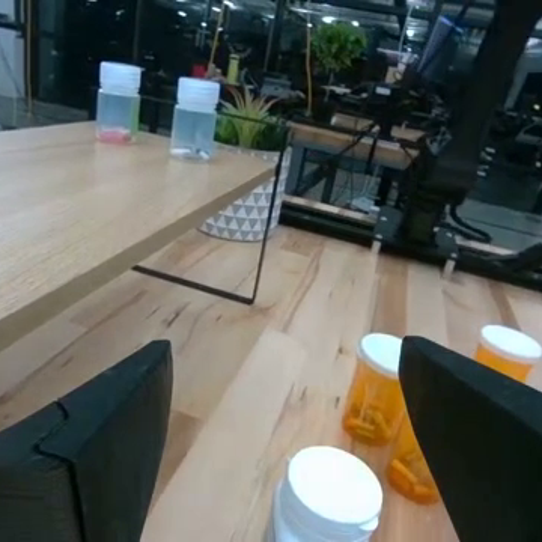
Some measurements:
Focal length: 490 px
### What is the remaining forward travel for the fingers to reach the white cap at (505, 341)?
24.1 centimetres.

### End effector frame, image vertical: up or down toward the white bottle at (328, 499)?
Down.

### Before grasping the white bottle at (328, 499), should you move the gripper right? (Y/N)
Y.

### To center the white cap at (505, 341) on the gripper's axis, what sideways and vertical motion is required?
19.3 centimetres right, 11.9 centimetres down.

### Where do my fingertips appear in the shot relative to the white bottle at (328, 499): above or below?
Above.

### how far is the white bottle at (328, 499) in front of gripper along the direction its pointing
4.9 centimetres.

